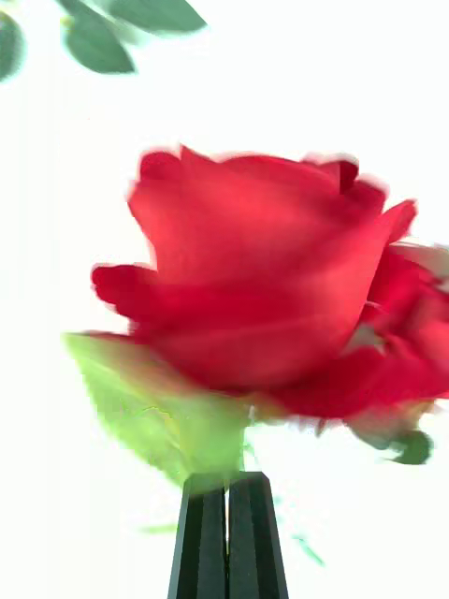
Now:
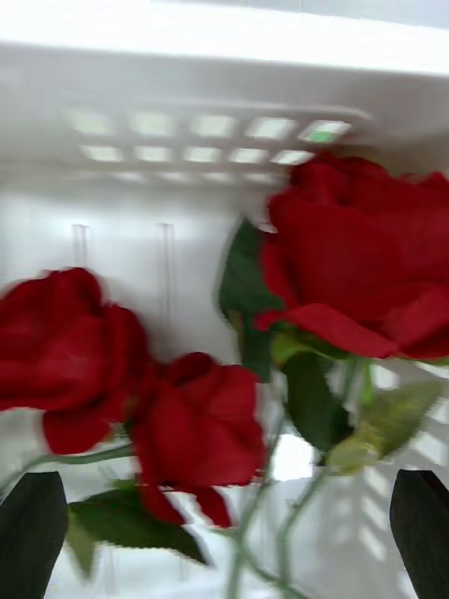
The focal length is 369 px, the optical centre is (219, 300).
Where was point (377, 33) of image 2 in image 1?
out of view
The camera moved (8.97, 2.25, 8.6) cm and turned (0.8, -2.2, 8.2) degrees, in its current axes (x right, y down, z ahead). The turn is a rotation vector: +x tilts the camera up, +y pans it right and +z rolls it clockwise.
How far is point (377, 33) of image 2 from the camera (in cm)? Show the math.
Match in image 1: out of view, so can't triangulate
Depth ≈ 11.4 cm
